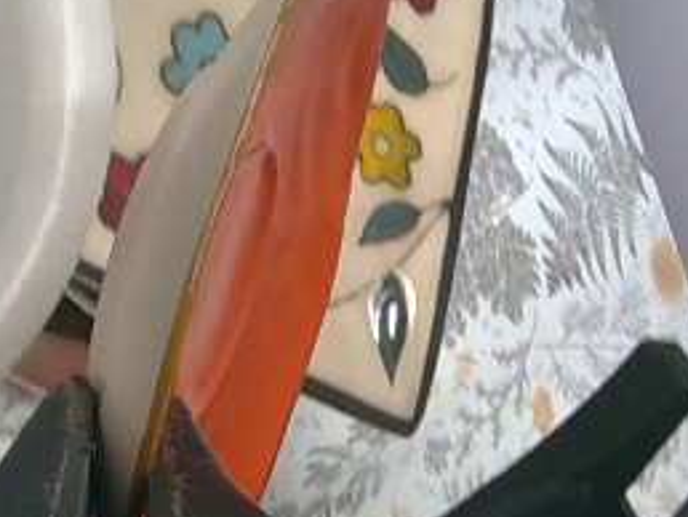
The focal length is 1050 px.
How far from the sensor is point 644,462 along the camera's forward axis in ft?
1.016

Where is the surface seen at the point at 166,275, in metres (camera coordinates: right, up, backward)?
(-0.020, -0.002, -0.119)

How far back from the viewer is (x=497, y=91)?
1.949 ft

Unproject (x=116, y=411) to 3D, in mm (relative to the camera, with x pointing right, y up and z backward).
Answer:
(-27, -19, -124)

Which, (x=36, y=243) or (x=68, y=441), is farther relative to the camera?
(x=36, y=243)

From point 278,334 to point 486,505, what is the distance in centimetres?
13.9

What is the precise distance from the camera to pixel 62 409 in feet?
0.423

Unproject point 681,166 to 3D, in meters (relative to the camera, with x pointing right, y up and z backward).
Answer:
(0.215, 0.059, -0.742)

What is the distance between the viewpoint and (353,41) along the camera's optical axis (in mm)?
178

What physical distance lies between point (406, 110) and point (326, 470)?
0.504 feet

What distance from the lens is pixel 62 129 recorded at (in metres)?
0.196

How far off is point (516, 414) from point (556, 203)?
0.130 metres

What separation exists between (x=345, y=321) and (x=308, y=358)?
14.7 centimetres

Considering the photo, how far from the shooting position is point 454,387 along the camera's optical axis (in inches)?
20.53

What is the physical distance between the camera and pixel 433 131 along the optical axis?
405 millimetres

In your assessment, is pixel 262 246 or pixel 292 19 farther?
pixel 262 246

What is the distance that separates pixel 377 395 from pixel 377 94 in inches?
4.39

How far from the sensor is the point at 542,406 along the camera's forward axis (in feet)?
1.884

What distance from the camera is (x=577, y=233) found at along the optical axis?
0.629 meters

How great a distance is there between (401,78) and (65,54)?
0.716ft
